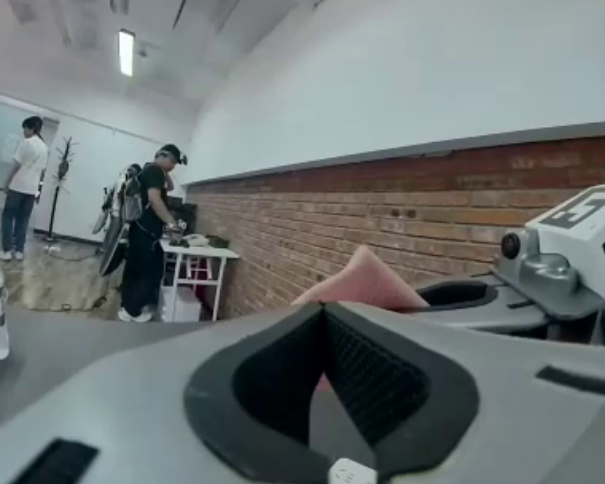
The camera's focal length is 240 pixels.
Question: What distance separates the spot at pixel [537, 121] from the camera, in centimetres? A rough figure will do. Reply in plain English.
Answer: The depth of the spot at pixel [537, 121] is 42 cm.

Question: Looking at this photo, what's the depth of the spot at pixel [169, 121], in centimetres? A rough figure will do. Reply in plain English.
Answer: The distance between the camera and the spot at pixel [169, 121] comes out to 417 cm.

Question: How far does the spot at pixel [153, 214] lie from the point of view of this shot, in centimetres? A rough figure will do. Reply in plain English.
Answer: Seen from the camera, the spot at pixel [153, 214] lies at a depth of 195 cm.

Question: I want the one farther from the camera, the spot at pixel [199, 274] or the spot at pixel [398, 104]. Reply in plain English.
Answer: Comparing the spot at pixel [199, 274] with the spot at pixel [398, 104], the object at greater depth is the spot at pixel [199, 274].

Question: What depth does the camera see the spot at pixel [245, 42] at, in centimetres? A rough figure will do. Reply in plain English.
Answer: From the lens, the spot at pixel [245, 42] is about 235 cm away.

